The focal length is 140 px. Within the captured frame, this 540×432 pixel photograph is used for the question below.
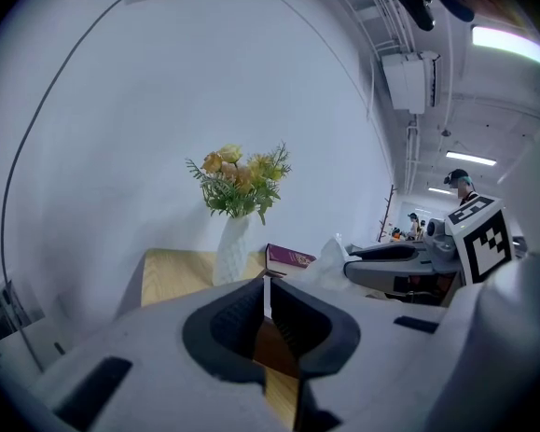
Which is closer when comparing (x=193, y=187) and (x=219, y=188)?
(x=219, y=188)

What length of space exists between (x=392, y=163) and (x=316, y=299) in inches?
139.58

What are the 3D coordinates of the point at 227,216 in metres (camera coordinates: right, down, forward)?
(-0.146, 0.004, 0.467)

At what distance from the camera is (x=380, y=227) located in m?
2.137

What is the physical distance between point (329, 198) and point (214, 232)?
72.3 cm

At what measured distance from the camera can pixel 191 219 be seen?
1.299ft

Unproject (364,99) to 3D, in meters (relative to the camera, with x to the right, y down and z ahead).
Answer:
(0.970, -1.175, 1.020)

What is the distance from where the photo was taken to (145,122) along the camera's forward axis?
24.9cm

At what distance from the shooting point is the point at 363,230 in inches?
61.46

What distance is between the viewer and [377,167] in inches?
60.37

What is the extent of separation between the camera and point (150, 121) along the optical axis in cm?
25.6

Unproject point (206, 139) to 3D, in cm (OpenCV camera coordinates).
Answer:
(-18.8, -22.7, 36.3)

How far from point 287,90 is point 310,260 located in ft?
2.416

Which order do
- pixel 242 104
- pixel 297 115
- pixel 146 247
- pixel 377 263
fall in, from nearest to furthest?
pixel 377 263 < pixel 146 247 < pixel 242 104 < pixel 297 115

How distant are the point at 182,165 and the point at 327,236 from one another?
3.115 feet

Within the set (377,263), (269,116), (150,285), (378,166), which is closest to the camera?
(377,263)

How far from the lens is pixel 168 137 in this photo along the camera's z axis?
29.8 cm

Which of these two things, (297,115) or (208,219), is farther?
(297,115)

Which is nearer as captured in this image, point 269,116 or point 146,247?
point 146,247

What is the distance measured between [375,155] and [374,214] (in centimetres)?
85.6

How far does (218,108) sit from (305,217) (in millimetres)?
623

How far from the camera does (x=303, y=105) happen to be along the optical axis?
0.559m

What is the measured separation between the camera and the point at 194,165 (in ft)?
0.647
